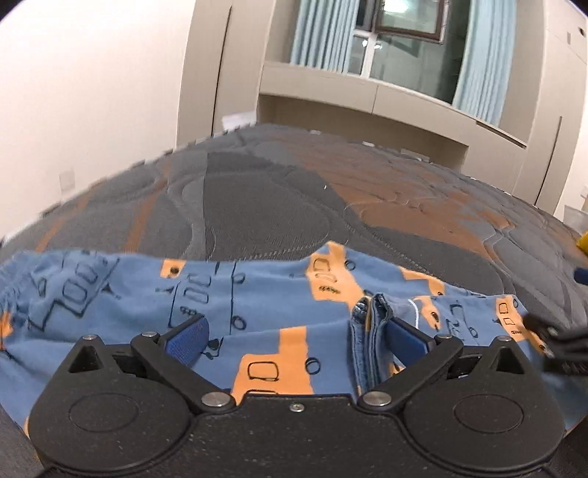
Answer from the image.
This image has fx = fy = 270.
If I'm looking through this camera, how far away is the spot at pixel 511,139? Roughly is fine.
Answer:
around 1322 mm
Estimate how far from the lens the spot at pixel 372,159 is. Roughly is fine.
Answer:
around 796 mm
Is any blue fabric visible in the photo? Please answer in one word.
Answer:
Yes
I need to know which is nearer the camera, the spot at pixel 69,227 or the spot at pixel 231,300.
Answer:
the spot at pixel 231,300
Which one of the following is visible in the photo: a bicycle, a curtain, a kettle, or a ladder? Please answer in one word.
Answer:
Curtain
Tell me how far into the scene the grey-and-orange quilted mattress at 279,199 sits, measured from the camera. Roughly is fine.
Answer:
around 375 mm
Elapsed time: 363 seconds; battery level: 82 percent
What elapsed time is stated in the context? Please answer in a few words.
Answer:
363 seconds
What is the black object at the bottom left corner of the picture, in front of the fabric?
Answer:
A gripper finger
